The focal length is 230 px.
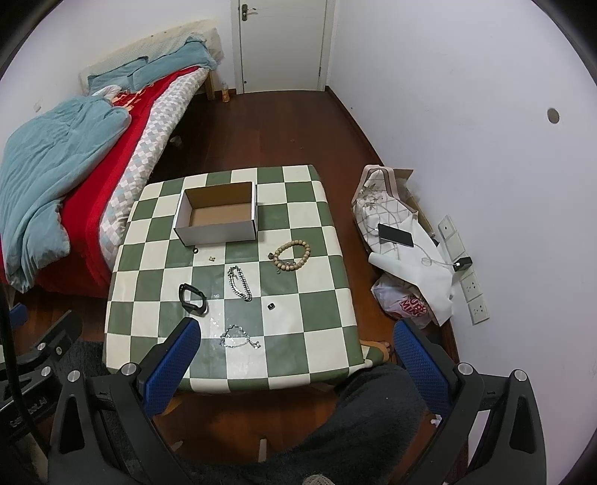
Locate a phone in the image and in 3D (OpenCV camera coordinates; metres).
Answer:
(396, 235), at (0.394, -0.069, 0.852)

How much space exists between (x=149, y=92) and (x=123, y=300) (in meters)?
1.491

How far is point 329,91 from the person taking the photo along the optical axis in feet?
6.555

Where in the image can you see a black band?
(192, 299)

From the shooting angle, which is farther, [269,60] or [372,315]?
[269,60]

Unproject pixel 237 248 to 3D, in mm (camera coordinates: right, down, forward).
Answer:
(-136, -11, 512)

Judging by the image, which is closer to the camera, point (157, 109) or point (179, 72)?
point (157, 109)

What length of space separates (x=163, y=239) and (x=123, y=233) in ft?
0.507

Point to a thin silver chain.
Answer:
(238, 338)

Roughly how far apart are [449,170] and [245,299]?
88.4 centimetres

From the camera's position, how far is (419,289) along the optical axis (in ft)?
2.359

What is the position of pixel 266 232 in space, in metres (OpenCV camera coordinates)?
(-0.072, -0.049, 0.537)

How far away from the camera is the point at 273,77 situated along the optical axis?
1851mm

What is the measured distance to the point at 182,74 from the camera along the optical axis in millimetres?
1184

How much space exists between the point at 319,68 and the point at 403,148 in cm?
159.9

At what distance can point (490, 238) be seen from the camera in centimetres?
57.6

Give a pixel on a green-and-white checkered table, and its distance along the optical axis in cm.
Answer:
[317, 310], 45.0 cm

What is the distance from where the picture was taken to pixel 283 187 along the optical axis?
2.014ft

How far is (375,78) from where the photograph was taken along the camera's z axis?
109.3 cm

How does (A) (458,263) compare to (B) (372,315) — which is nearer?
(A) (458,263)

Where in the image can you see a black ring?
[194, 251]

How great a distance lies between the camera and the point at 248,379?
37.3 centimetres

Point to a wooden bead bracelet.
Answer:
[291,256]
